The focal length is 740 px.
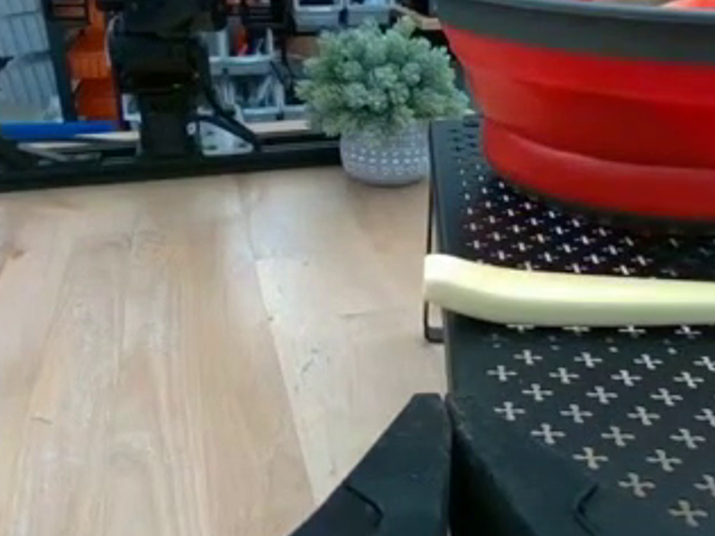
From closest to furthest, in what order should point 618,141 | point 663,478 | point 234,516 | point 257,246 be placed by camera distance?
point 663,478 < point 618,141 < point 234,516 < point 257,246

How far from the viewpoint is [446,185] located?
317 millimetres

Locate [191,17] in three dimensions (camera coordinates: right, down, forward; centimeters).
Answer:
(-11.8, -17.8, 52.9)

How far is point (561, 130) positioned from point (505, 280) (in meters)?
0.072

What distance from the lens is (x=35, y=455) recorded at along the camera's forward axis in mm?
366

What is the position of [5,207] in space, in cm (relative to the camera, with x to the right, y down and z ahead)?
(-31.9, -5.4, 66.9)

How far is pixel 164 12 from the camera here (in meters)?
0.541

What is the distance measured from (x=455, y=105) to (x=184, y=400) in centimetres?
39.2

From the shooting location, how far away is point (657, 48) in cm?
20.8

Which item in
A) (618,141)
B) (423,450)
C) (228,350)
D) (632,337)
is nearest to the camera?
(423,450)

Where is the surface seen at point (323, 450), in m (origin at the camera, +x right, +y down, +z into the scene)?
(-0.017, 0.092, 0.368)

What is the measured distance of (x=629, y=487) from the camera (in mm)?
150

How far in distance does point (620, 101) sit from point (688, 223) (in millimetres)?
57

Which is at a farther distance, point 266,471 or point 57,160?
point 57,160

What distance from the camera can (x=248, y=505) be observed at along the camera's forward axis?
334 mm

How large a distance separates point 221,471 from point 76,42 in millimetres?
2597

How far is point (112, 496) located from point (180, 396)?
0.079 m

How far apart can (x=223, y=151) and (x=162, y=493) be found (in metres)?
0.471

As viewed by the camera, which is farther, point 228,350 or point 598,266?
point 228,350

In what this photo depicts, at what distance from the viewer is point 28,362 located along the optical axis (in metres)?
0.443

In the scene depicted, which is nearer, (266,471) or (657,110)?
(657,110)

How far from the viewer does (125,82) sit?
70.1cm

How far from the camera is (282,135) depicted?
2.638ft
